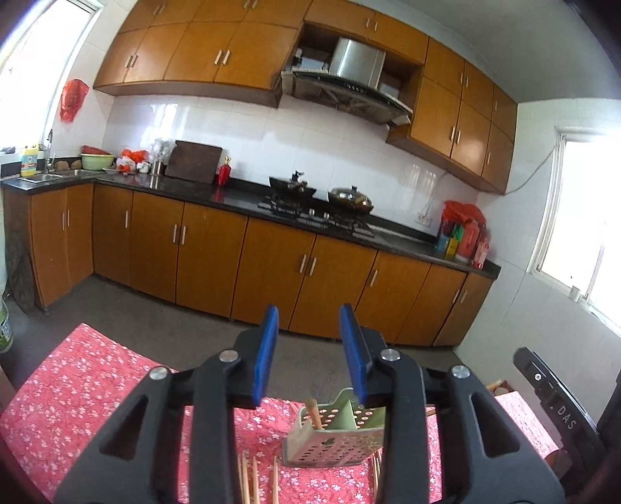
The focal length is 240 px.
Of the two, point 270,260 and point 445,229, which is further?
point 445,229

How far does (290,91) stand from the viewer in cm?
139.8

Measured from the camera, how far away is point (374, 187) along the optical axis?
177.9 centimetres

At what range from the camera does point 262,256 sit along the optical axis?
1286 mm

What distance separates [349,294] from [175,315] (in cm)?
110.0

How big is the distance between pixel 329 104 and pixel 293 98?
0.905 ft

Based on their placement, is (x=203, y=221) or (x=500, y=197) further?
(x=500, y=197)

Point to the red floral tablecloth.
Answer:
(77, 395)

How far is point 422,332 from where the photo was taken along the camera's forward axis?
1590 millimetres

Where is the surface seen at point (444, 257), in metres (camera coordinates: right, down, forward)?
(0.985, 0.030, 1.546)

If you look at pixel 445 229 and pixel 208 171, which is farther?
pixel 445 229

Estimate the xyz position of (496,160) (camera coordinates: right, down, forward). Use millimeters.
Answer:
(1549, -766, 1412)

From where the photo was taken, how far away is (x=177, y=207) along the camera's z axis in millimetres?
1145

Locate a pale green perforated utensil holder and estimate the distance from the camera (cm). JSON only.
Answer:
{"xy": [335, 436], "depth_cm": 19.9}

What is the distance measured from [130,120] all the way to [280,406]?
231.3 cm

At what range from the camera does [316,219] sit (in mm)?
1374

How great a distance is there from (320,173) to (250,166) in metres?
0.519

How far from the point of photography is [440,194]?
183.9cm

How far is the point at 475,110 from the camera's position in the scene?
1.270 meters
